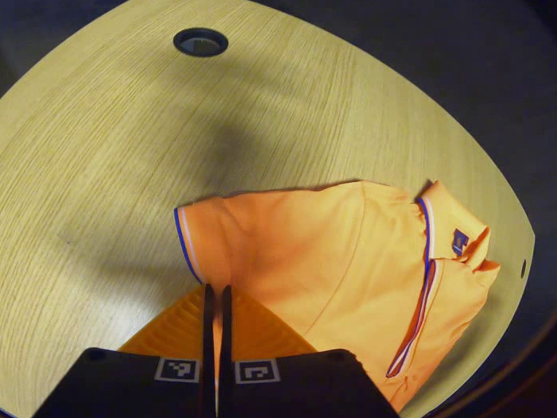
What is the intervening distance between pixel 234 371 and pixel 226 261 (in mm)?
101

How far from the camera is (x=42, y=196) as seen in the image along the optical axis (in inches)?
5.07

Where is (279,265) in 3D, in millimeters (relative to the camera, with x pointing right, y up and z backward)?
(2, -47, -181)

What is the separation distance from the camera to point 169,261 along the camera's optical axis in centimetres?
16.0

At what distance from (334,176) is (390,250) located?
95 mm

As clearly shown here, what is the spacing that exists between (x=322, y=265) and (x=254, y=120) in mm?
145

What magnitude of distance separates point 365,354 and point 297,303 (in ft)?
0.344

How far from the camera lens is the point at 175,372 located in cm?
6.3

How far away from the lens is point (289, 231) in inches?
7.42

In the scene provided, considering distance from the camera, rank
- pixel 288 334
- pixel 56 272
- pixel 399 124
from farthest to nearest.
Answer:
pixel 399 124
pixel 56 272
pixel 288 334

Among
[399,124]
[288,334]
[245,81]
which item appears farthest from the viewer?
[399,124]

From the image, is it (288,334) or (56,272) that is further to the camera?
(56,272)

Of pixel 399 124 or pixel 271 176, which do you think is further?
pixel 399 124

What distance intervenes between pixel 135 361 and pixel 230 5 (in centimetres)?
40.2

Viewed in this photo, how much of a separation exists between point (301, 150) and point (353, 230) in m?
0.088

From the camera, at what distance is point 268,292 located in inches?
6.84

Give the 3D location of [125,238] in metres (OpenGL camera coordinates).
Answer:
(-0.103, -0.025, -0.151)

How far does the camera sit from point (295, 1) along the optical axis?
8.26 inches

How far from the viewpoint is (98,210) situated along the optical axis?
0.146 m

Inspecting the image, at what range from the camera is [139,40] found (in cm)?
17.8

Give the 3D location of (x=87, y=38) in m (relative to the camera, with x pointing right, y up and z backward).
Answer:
(-0.196, 0.213, -0.156)

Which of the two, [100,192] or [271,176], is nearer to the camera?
[100,192]

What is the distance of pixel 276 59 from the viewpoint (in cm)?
22.6
